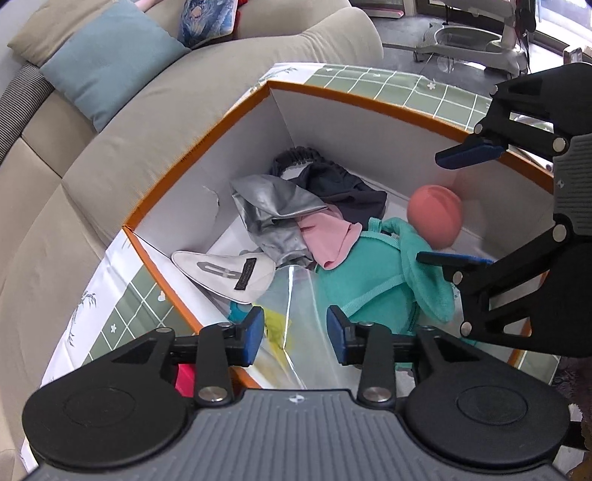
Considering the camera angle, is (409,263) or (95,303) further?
(95,303)

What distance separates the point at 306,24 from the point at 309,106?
60.6 cm

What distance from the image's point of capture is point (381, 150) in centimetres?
23.4

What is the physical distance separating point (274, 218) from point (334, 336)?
6.04 inches

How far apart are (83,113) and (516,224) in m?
1.058

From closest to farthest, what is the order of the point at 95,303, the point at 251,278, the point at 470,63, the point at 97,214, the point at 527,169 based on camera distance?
the point at 527,169 → the point at 251,278 → the point at 95,303 → the point at 97,214 → the point at 470,63

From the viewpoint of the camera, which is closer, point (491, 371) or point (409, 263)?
point (491, 371)

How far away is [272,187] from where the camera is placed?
0.251 meters

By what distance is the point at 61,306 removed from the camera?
1.232ft

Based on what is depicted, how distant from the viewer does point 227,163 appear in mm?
268

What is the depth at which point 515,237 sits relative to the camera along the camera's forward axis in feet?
0.589

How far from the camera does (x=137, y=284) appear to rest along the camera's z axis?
1.071ft

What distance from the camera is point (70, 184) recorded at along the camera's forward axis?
57.5cm

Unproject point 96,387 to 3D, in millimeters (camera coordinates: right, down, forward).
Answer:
(-50, 36, 50)

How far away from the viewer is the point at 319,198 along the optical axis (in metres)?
0.262

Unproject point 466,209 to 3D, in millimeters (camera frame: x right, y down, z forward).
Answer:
(146, -27, 208)

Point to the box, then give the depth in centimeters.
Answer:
[205,146], 23.9 centimeters

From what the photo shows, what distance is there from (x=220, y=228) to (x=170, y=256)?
0.065m
